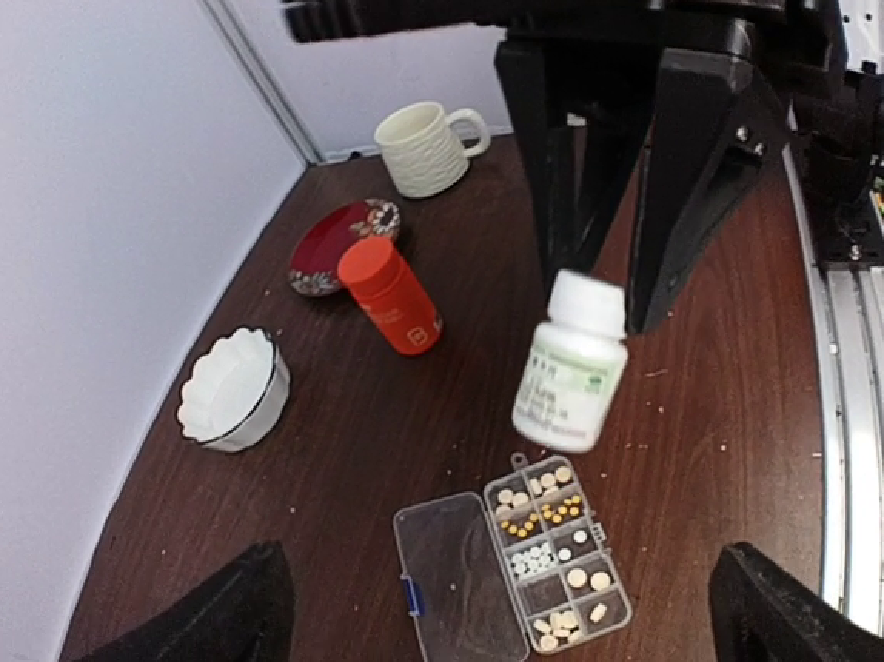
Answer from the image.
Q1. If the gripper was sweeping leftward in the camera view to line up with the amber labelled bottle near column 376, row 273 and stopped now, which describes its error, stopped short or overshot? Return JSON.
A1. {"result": "stopped short"}

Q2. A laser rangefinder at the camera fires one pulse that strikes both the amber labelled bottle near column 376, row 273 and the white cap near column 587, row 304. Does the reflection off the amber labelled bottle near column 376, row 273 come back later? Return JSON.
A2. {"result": "yes"}

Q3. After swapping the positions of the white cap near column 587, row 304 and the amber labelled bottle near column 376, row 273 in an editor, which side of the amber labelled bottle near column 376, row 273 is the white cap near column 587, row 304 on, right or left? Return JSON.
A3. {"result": "left"}

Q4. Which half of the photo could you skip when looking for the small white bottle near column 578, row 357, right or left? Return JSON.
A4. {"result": "left"}

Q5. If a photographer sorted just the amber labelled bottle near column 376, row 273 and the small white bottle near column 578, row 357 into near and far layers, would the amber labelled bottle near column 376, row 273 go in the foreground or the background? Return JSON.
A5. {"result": "the background"}

